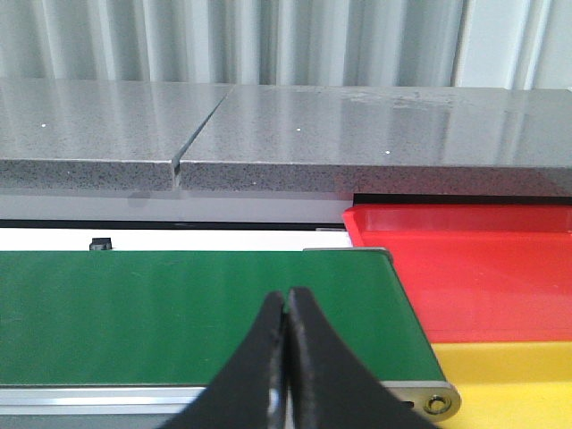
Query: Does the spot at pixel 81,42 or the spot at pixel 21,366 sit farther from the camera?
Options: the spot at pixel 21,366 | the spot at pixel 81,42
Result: the spot at pixel 81,42
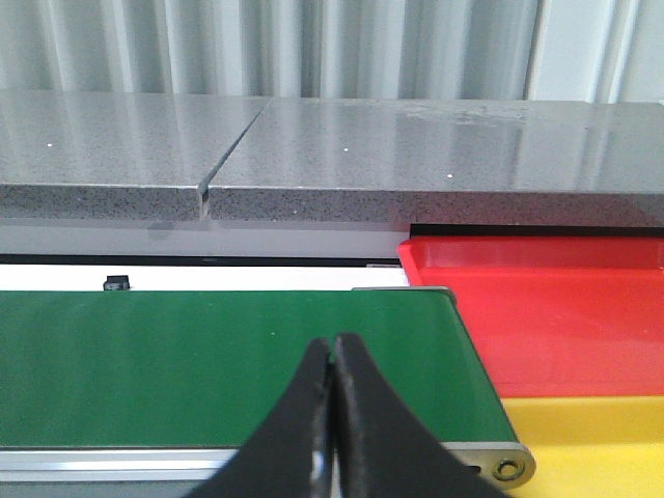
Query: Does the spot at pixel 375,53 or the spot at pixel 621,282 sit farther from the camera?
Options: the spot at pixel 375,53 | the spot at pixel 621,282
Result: the spot at pixel 375,53
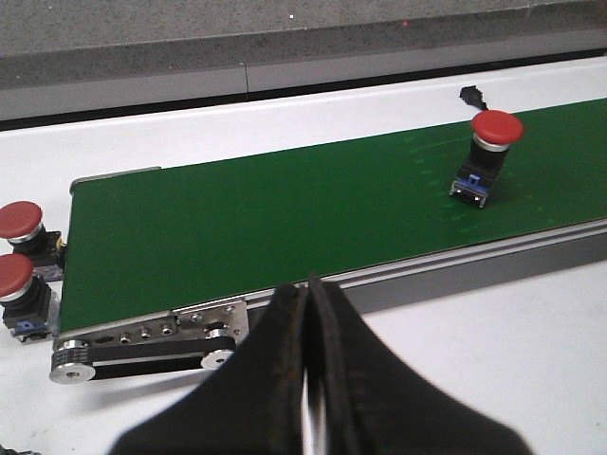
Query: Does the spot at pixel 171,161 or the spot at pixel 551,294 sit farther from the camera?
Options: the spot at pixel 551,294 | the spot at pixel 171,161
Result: the spot at pixel 171,161
